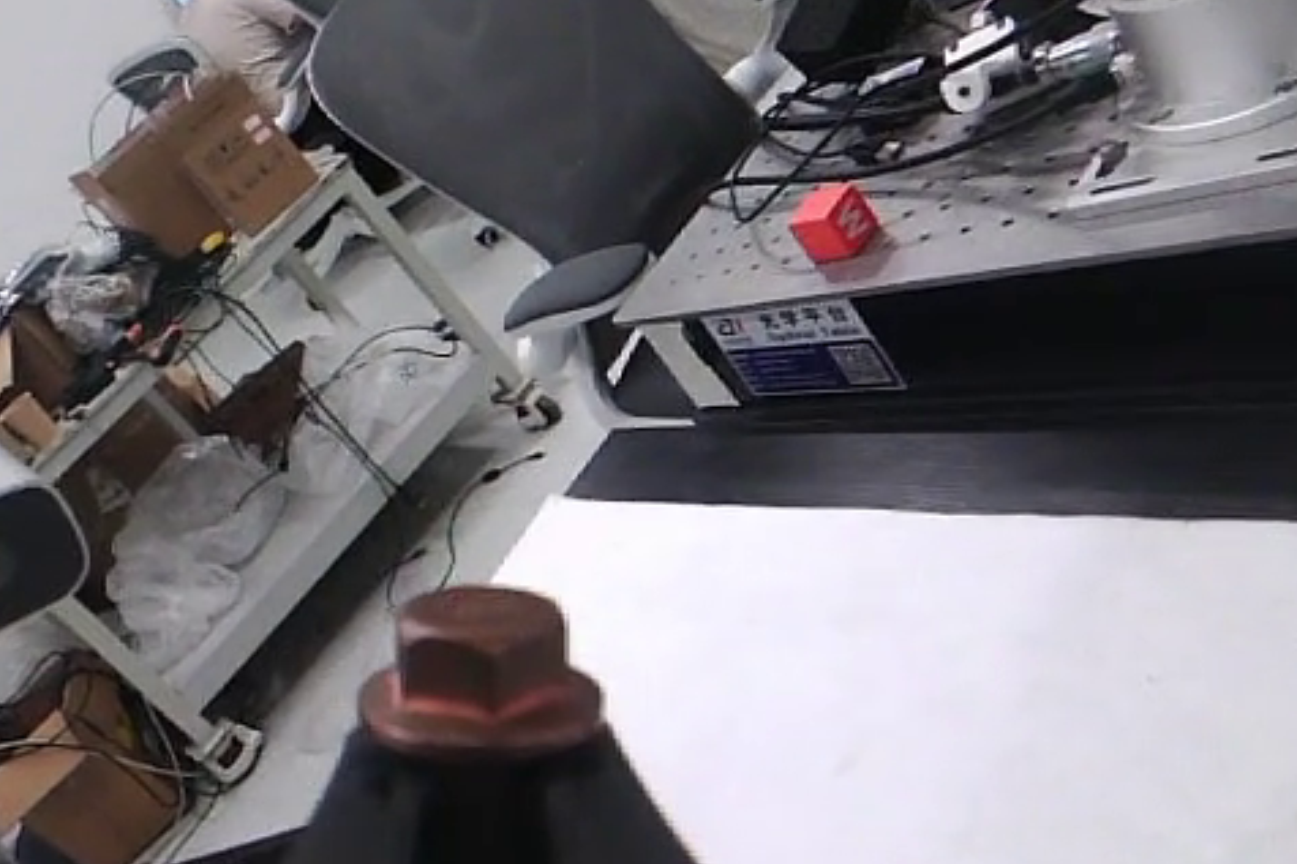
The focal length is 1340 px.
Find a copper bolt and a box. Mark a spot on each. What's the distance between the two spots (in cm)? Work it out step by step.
Copper bolt: pixel (480, 682), depth ≈ 10.2 cm
Box: pixel (83, 802), depth ≈ 211.9 cm
Difference in the image plane ≈ 84.7 cm
Depth difference = 211.9 - 10.2 = 201.7 cm
Total distance = sqrt(difference in the image plane^2 + depth difference^2) = sqrt(84.7^2 + 201.7^2) = 218.8 cm
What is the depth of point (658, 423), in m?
0.833
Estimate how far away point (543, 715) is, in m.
0.103
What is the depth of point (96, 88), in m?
4.022
